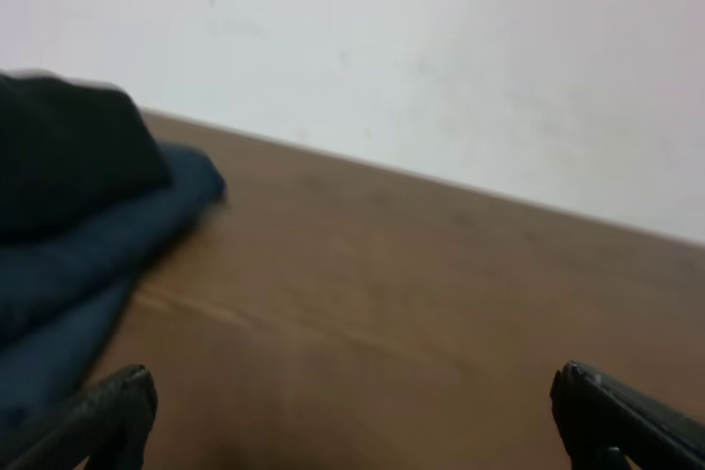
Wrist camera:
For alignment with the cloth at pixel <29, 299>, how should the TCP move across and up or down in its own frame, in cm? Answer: Left: 17.5 centimetres / down: 5.8 centimetres
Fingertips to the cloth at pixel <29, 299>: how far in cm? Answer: Roughly 21.8 centimetres
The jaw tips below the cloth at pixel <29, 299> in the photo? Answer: Yes
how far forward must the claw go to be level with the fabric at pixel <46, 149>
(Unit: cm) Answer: Roughly 18.3 centimetres
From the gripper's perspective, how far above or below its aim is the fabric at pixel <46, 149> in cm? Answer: Up: 0.6 centimetres
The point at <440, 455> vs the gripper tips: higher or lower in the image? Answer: Lower
